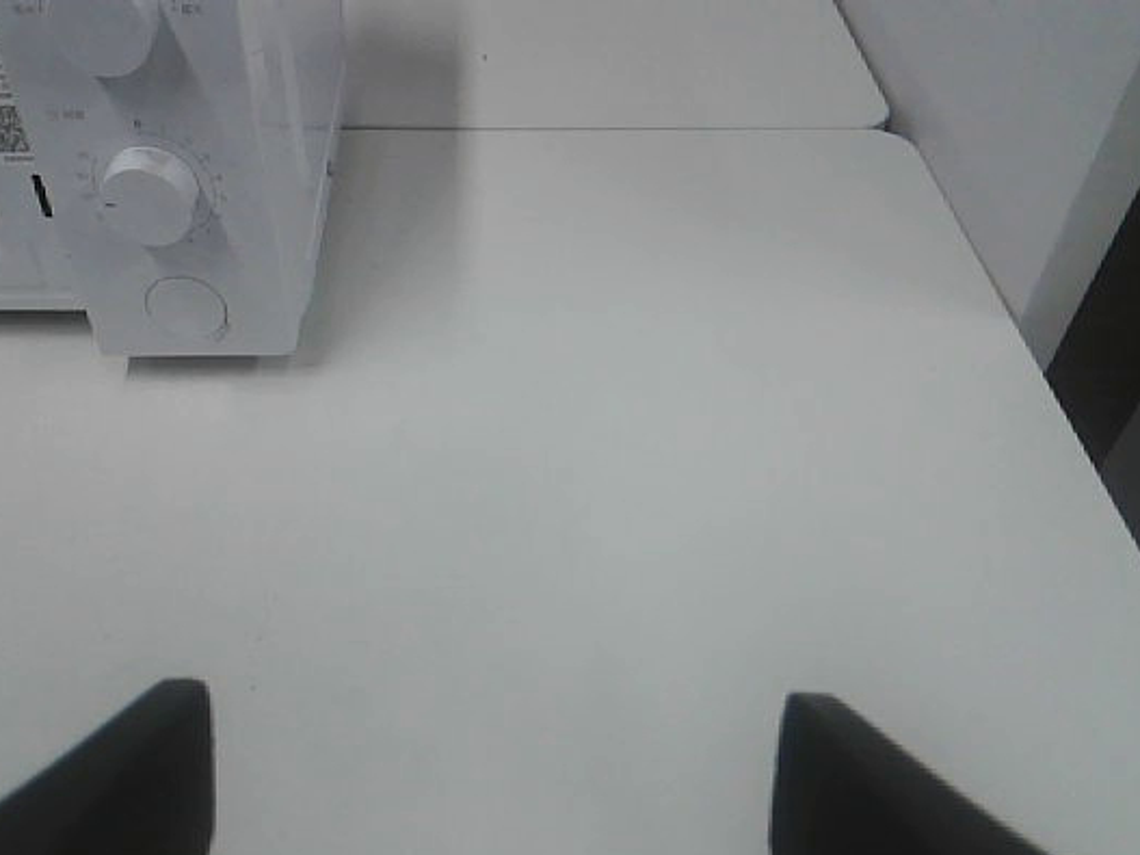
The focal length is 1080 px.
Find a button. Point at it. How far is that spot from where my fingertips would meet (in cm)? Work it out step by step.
Where the fingertips would meet: at (505, 761), depth ≈ 12.0 cm
Button: at (184, 310), depth ≈ 49.4 cm
Ahead = object depth - fingertip depth = 49.4 - 12.0 = 37.4 cm
Right of the fingertips ≈ -14.5 cm
Down from the fingertips ≈ -10.8 cm
Total distance = sqrt(ahead^2 + right^2 + down^2) = sqrt(37.4^2 + (-14.5)^2 + (-10.8)^2) = 41.5 cm
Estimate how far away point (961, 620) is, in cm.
42.1
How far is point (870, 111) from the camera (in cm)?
69.8
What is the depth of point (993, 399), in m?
0.510
